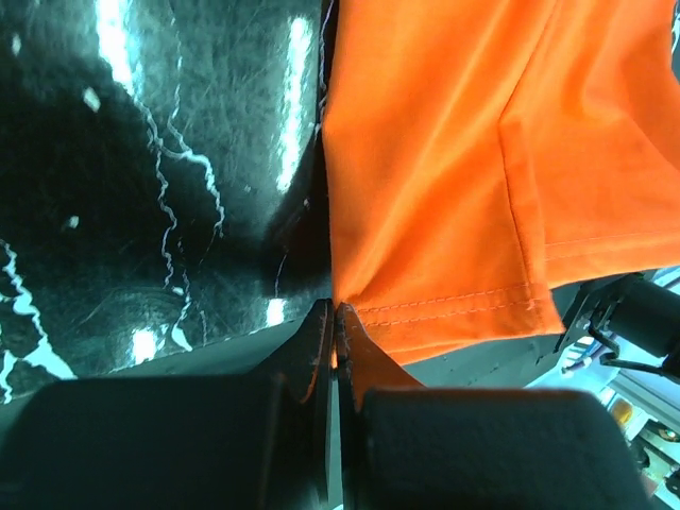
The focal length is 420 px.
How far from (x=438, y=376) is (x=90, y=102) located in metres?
0.24

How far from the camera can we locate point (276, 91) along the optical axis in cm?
11.7

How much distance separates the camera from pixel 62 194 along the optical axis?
0.320ft

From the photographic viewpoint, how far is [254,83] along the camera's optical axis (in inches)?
4.42

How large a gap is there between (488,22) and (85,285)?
15.2 centimetres

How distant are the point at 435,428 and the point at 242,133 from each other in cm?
10.5

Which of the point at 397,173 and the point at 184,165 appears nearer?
the point at 184,165

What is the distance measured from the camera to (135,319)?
125 millimetres

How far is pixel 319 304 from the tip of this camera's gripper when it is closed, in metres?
0.01

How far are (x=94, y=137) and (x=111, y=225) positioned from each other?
0.02 meters

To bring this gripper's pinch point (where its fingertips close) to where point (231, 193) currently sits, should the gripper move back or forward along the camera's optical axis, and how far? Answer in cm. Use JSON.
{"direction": "back", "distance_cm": 2.5}

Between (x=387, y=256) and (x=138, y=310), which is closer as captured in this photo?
(x=138, y=310)

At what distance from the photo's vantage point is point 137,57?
9.4 cm

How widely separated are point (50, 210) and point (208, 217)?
0.04 m

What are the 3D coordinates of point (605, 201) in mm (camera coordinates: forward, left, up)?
(192, -123, 27)

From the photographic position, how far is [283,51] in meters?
0.11

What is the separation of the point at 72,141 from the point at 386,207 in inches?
3.52

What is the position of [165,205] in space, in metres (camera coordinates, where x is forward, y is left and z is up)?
(0.114, 0.049, 0.015)

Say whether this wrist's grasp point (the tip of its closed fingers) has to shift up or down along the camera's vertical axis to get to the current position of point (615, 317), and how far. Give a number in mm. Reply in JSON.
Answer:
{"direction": "down", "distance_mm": 38}

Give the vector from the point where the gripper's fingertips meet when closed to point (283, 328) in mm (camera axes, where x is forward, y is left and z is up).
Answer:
(16, 21, -9)

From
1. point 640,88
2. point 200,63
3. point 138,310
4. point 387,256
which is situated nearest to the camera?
point 200,63

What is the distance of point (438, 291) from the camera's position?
15.7 cm

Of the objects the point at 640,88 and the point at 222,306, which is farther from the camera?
the point at 640,88

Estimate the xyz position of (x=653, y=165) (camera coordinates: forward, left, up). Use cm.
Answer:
(20.0, -15.2, 4.6)

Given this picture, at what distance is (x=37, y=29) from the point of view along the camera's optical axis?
0.08 metres

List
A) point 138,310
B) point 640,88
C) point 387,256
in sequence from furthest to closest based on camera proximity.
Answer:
point 640,88, point 387,256, point 138,310

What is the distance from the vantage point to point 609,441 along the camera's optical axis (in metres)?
0.03
